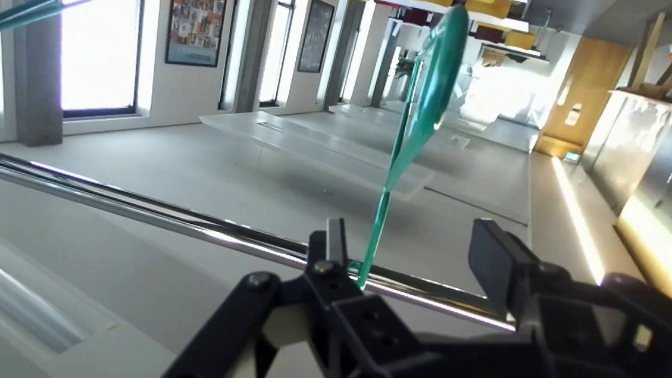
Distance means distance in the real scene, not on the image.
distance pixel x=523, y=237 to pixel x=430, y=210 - 98 cm
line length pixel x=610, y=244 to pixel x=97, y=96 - 590 cm
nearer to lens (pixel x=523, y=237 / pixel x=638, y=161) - pixel x=523, y=237
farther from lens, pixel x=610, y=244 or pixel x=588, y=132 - pixel x=588, y=132
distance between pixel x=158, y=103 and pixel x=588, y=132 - 748 cm
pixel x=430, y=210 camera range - 448 cm
